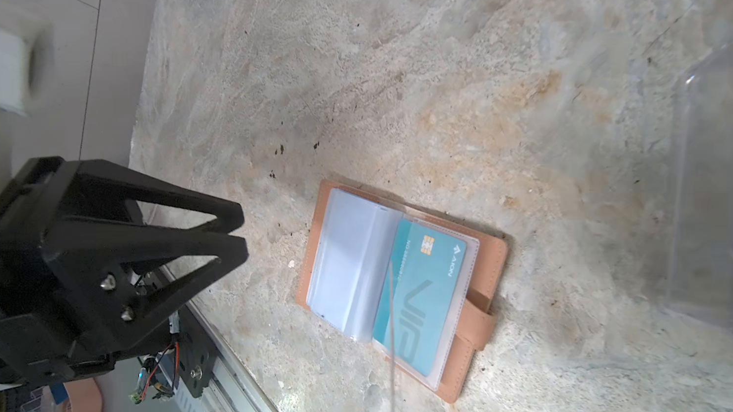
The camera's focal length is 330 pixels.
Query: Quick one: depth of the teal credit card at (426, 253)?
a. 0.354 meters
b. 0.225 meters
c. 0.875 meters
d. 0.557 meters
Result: b
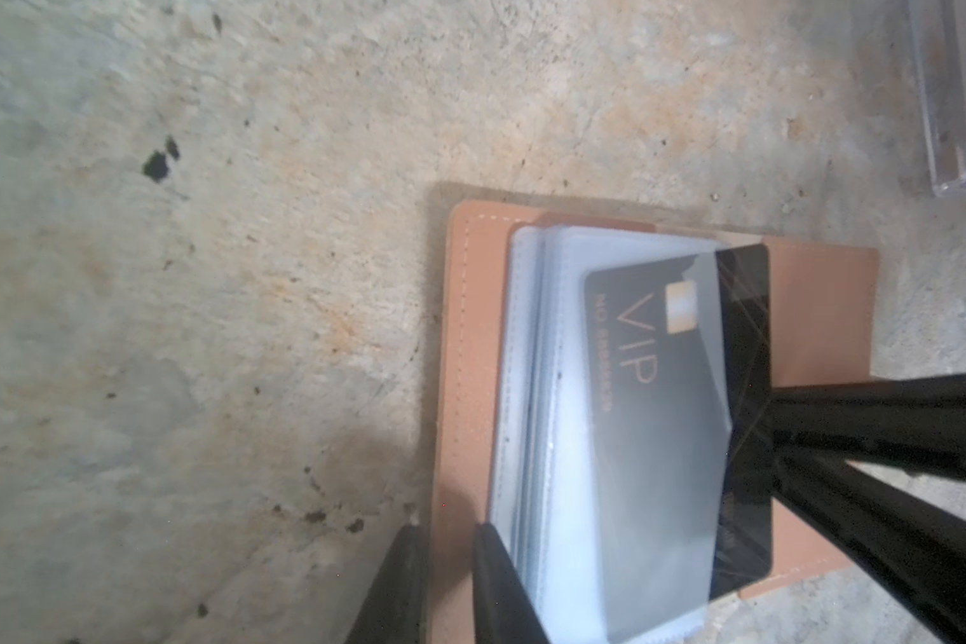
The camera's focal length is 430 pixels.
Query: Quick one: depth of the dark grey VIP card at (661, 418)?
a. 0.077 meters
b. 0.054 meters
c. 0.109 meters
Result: c
